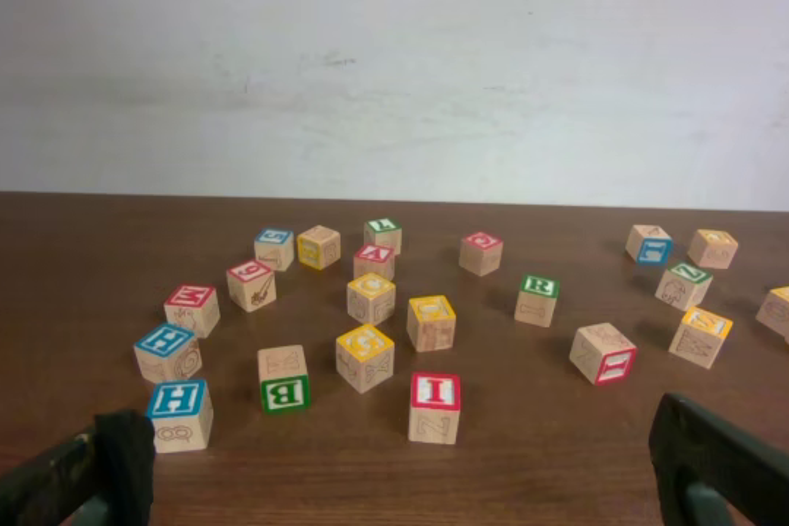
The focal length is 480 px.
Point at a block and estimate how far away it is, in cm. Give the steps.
Location: (434, 387)
Endpoints: (433, 443), (437, 374)
Size in pixels = sqrt((437 - 433)^2 + (443 - 374)^2) = 69 px
Physical size ≈ 4.2 cm
Depth = focal length * physical size / size in pixels = 480 * 4.2 / 69 = 29.2 cm
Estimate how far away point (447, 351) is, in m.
0.370
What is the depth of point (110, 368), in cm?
34.0
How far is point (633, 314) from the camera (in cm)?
42.1
